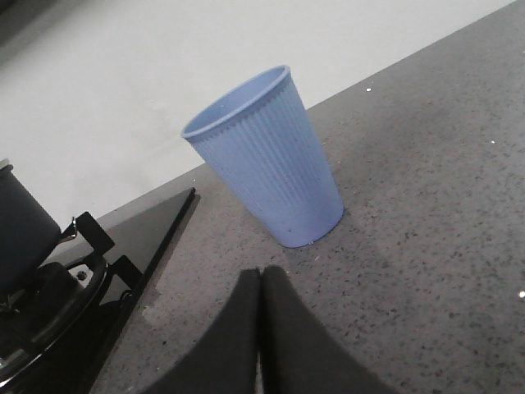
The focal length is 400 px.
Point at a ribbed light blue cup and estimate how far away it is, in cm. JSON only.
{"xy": [254, 135], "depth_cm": 23.2}
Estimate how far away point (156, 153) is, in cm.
61.2
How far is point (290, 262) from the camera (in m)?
0.27
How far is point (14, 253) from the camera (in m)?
0.35
